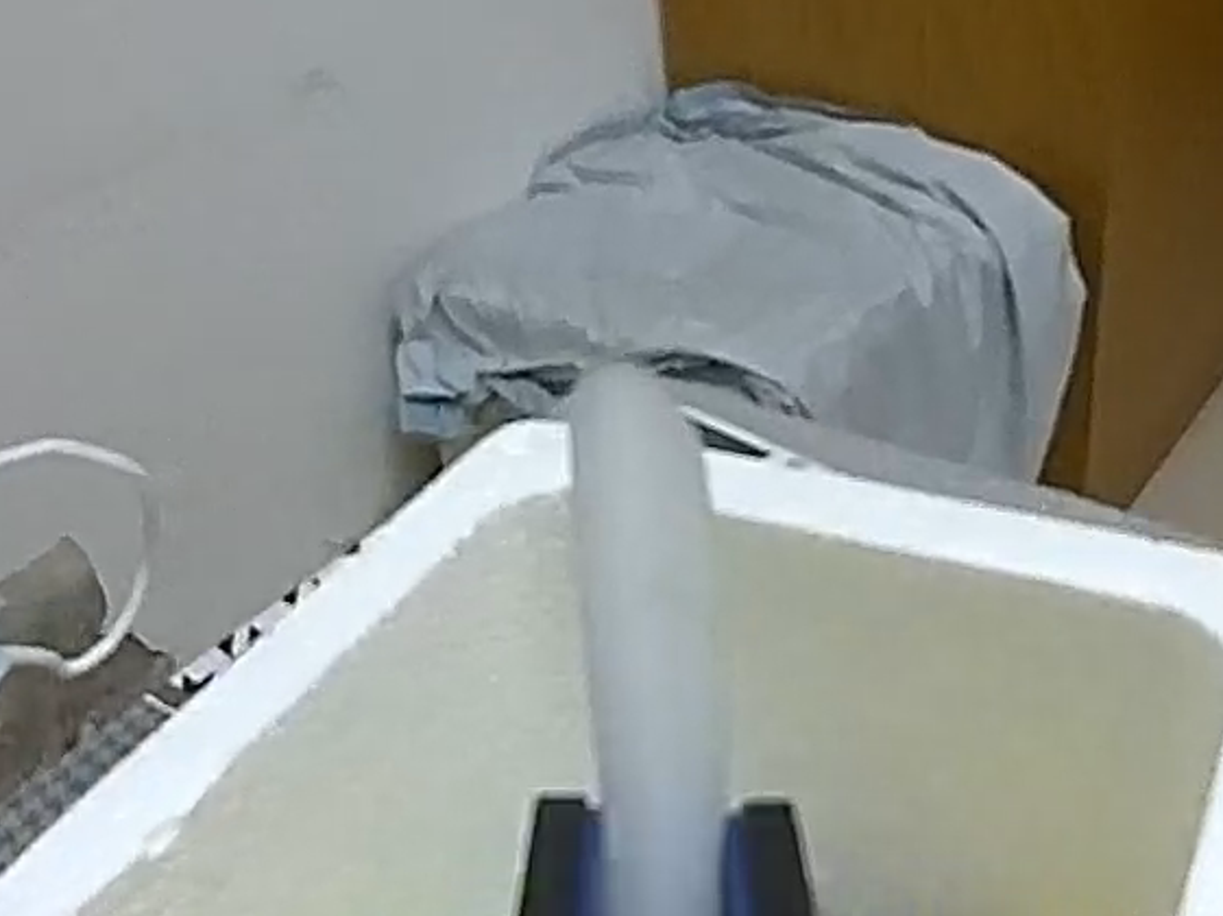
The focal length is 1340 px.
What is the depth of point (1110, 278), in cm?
145.6
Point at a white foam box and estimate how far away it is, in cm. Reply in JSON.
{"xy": [1049, 746], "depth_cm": 23.8}
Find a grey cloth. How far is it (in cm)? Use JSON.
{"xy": [820, 264], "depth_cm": 126.3}
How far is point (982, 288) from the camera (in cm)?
130.6
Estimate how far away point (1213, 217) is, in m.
1.76
